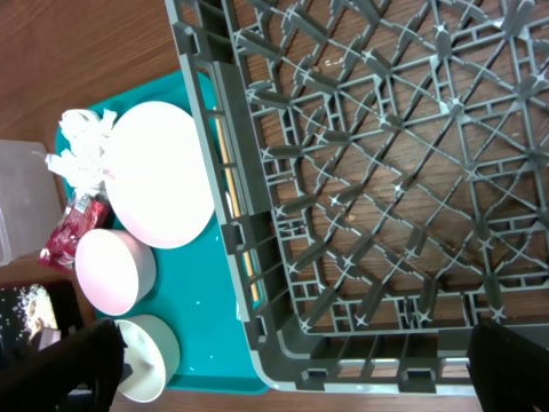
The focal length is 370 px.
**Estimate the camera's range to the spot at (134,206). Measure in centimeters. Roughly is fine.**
50 centimeters

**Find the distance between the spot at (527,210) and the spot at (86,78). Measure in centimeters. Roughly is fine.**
57 centimeters

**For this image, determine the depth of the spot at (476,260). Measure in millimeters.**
335 millimeters

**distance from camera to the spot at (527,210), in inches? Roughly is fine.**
12 inches

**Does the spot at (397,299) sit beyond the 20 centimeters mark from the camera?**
Yes

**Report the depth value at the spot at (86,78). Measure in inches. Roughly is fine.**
21 inches

